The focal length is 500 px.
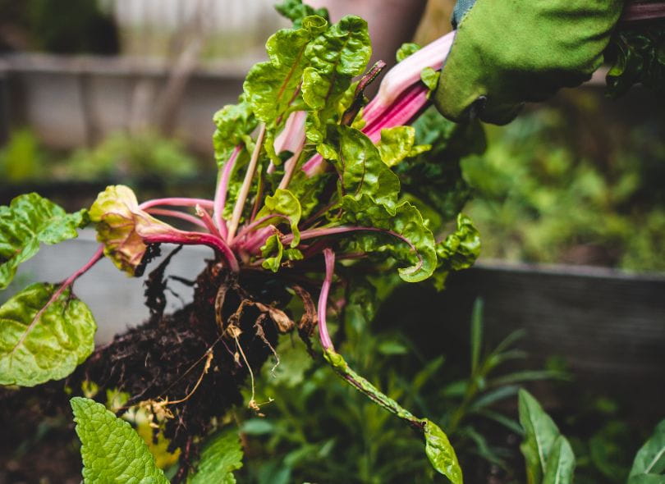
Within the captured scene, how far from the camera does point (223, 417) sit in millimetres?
955

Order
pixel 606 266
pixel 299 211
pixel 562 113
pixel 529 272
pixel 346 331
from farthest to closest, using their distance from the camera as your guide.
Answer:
pixel 562 113
pixel 606 266
pixel 529 272
pixel 346 331
pixel 299 211

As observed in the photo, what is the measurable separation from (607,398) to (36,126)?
14.5 feet

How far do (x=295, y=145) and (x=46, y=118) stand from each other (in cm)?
411

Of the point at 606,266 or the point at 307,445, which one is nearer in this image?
the point at 307,445

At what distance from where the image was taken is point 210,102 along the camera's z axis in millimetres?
4031

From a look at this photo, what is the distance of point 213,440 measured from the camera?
903 mm

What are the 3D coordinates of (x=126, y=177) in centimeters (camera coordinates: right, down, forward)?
(-112, -35, 270)

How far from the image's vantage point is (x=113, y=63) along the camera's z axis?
4031 mm

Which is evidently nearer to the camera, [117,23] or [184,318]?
[184,318]

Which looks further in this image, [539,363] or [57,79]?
[57,79]

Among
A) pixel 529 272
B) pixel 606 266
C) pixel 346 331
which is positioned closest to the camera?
pixel 346 331

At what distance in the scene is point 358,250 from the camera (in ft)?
2.71

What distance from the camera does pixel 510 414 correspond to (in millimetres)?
1569

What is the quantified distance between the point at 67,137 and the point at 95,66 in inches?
26.1

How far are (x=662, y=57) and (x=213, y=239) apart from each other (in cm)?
75

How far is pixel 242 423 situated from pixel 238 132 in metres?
0.74

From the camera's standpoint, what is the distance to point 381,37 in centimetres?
101

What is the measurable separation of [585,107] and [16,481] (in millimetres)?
3232

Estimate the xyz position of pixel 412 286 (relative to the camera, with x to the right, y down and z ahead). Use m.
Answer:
(0.24, 0.13, 1.49)

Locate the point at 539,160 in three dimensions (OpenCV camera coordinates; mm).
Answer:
(1215, -479, 2924)

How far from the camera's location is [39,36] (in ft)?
14.2

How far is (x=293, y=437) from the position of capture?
1254 millimetres
